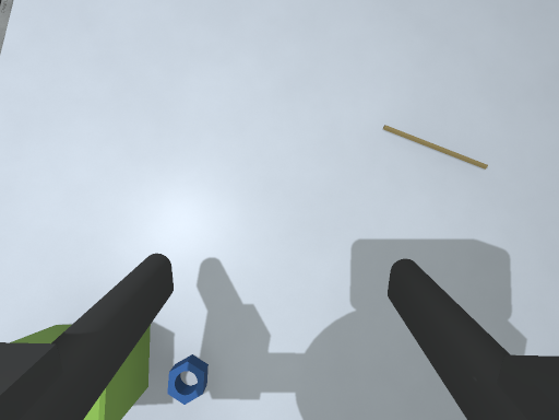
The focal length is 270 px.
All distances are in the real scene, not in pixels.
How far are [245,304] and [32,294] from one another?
126 mm

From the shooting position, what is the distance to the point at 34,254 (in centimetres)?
16.1

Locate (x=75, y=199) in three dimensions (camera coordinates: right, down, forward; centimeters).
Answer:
(-12.6, -0.6, 16.6)

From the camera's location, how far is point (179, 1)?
0.186m

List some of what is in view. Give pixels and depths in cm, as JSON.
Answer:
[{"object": "nut", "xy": [183, 388], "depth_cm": 15.2}]

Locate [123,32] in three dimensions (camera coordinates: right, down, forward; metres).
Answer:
(-0.105, -0.120, 0.181)

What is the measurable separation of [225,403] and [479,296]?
170 millimetres

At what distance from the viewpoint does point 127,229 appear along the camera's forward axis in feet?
0.543

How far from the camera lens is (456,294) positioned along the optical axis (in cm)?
17.0

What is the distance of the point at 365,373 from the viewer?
0.530 ft

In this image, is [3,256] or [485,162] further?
[485,162]

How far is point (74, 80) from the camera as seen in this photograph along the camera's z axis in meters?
0.176

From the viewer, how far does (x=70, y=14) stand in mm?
181

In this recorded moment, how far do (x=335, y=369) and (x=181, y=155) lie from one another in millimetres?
163

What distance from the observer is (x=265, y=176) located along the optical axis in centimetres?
17.4

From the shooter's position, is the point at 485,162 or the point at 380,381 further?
the point at 485,162

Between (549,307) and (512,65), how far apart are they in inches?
6.61
